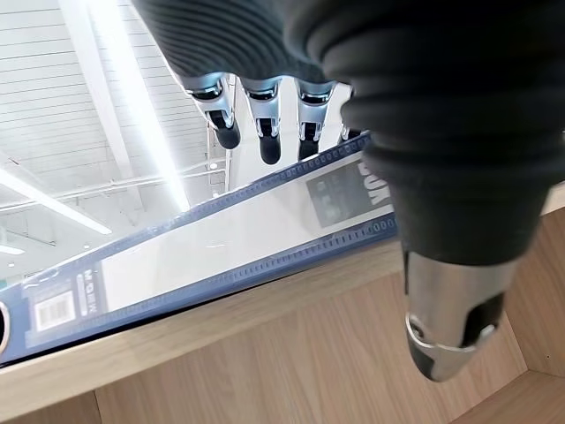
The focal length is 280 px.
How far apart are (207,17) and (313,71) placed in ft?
0.14

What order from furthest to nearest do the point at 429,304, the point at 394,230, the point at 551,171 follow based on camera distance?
1. the point at 394,230
2. the point at 429,304
3. the point at 551,171

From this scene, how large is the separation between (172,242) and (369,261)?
9.8cm

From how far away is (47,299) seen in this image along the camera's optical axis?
0.381 feet

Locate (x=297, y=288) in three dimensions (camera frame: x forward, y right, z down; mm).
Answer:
(136, 4, 30)

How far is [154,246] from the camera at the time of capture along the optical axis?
0.376 feet

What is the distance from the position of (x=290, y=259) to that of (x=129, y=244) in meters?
0.07

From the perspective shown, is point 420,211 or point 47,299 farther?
point 47,299

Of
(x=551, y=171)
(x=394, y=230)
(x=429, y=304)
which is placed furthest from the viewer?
(x=394, y=230)

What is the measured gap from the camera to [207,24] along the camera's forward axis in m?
0.07

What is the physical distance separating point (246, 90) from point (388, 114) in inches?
3.76

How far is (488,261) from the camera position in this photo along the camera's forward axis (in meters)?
0.06

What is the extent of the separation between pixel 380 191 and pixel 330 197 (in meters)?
0.02

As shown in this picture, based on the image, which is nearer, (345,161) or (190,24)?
(190,24)

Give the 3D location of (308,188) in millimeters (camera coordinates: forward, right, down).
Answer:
(108, 8, -15)

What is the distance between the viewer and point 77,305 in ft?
0.37

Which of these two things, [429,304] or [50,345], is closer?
[429,304]

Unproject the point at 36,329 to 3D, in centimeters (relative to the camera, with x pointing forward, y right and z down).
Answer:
(11.6, -10.6, 4.3)

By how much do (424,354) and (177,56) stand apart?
4.49 inches

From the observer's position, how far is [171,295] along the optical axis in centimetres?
11.0

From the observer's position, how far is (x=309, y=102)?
0.488 feet

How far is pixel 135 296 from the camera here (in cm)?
11.1

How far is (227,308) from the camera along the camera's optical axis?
0.13 m
